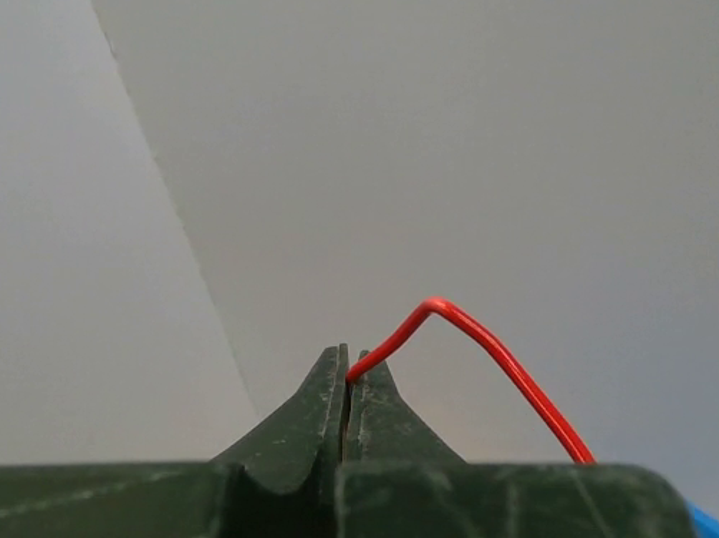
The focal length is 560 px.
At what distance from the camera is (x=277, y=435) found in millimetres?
87

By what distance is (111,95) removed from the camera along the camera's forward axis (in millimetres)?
509

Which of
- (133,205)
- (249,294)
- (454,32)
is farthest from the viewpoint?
(249,294)

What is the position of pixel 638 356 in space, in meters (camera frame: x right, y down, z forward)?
(0.235, 0.074, 0.459)

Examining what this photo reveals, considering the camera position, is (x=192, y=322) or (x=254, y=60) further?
(x=192, y=322)

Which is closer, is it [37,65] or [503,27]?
[503,27]

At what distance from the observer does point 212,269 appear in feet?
1.98

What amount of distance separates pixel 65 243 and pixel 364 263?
25.4 cm

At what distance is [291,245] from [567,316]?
262 millimetres

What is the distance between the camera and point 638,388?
474 millimetres

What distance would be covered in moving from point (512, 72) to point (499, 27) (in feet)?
0.10

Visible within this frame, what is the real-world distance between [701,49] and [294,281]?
1.265 ft

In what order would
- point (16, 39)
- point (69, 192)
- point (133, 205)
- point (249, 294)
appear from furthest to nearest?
point (249, 294)
point (133, 205)
point (69, 192)
point (16, 39)

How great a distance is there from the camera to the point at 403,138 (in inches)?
17.47

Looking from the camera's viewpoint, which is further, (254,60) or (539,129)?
(254,60)

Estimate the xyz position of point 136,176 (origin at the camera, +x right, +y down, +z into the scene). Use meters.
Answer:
(-0.209, -0.086, 0.537)

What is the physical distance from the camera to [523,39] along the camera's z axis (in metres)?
0.38

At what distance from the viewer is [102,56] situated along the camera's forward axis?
500 mm

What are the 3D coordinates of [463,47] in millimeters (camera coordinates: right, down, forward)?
(72, -152, 392)

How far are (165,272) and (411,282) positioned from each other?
250 millimetres

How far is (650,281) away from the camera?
0.42 m

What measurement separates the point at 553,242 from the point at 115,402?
0.41 metres

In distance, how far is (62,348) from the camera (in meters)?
0.47
